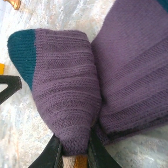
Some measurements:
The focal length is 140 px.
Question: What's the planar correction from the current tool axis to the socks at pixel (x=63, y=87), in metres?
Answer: Left 0.007 m / up 0.035 m

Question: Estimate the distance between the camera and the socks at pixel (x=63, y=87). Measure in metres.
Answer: 0.083 m

